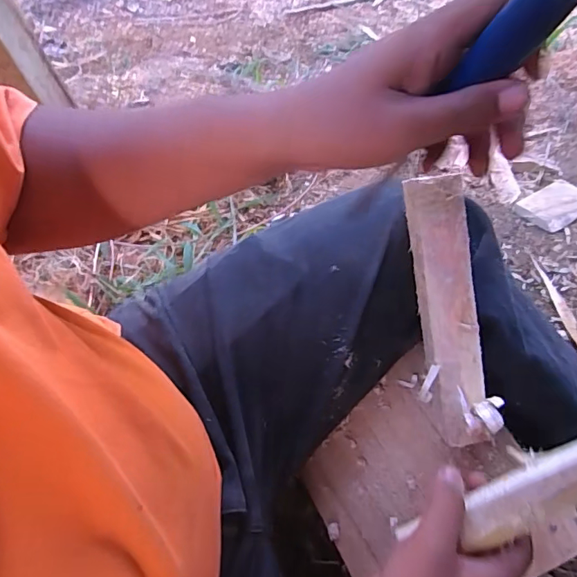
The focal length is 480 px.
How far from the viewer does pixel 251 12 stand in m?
1.645

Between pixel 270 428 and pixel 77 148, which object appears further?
pixel 270 428

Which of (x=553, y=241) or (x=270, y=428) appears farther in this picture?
(x=553, y=241)

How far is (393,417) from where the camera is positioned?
48.9cm

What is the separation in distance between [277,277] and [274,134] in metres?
0.180

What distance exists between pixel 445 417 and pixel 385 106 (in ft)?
0.958

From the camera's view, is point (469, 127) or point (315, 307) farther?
point (315, 307)

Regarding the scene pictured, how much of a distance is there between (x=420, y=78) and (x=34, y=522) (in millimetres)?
288

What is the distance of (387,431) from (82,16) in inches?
63.96

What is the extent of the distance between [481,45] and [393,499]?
388 mm

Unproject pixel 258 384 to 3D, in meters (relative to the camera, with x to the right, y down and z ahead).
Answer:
(-0.026, 0.081, 0.410)

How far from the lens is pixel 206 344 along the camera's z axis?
41.7 cm

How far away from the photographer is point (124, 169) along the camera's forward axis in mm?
306

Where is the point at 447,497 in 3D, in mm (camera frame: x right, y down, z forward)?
(103, 136, 311)

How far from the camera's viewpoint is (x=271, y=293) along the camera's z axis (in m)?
0.434

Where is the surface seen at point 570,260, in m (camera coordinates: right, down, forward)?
(0.523, -0.052, 0.895)

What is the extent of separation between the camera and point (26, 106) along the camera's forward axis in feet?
1.037

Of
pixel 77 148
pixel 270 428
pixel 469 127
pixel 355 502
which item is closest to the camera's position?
pixel 469 127

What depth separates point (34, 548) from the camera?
22.1 cm

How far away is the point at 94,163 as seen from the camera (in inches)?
12.00

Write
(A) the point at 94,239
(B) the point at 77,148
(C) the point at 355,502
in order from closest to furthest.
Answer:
(B) the point at 77,148, (A) the point at 94,239, (C) the point at 355,502

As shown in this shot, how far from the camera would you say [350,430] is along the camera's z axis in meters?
0.490

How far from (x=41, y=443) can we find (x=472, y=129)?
0.257 meters
